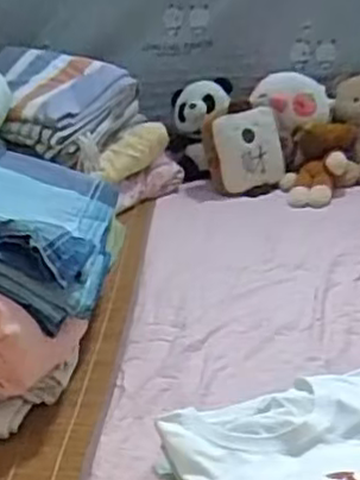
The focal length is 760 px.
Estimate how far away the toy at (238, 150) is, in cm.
172.8
